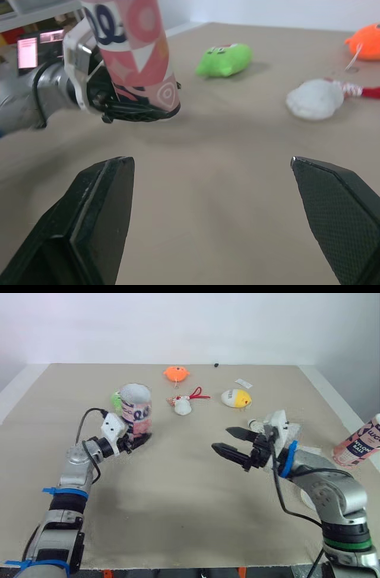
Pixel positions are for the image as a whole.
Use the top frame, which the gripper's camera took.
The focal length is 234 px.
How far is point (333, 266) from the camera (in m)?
0.073
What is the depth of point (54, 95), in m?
0.304
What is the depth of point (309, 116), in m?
0.313
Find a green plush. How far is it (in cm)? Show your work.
Pixel: (225, 60)
Edges: (197, 65), (252, 56)
Apparent size = √((252 - 197)² + (65 - 56)²) = 56 px
True size ≈ 10.7 cm
Distance from the camera = focal length · true size / apparent size = 234 · 10.7 / 56 = 44.7 cm
